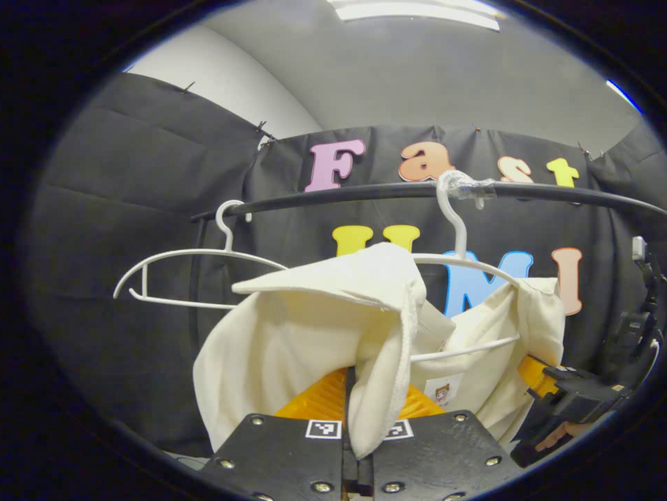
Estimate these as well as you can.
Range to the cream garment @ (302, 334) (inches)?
5.3 inches.

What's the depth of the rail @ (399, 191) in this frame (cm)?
22.9 centimeters.

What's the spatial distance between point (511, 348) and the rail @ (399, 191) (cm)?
24.5 centimeters.

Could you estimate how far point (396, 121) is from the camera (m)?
2.284 meters.

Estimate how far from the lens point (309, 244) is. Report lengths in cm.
88.7 centimeters.

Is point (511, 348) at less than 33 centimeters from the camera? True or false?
True.

